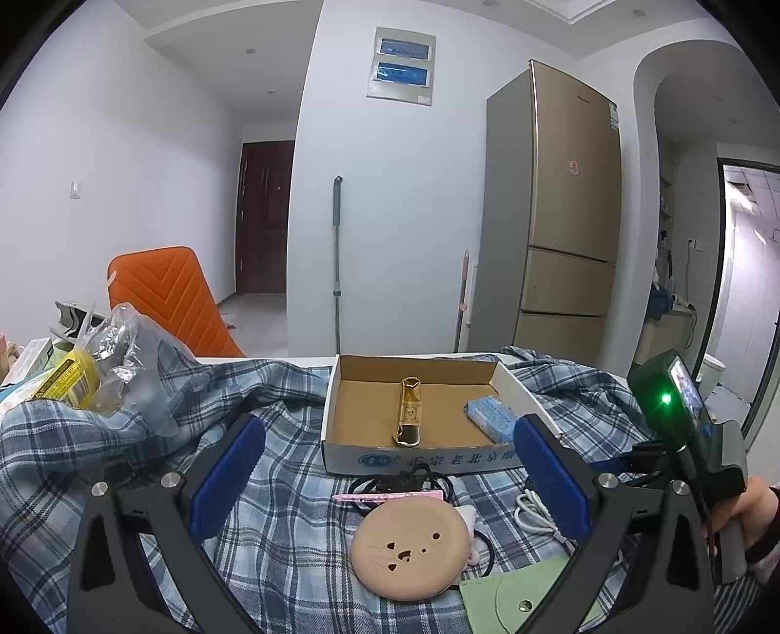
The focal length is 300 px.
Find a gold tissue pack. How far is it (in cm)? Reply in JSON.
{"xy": [409, 412], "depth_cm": 24.1}
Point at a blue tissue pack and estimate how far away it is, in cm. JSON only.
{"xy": [490, 412], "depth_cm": 32.8}
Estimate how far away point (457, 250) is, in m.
1.457
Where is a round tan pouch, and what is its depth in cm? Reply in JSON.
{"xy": [412, 549], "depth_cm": 15.6}
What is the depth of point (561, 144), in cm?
85.7
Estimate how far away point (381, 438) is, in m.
0.307
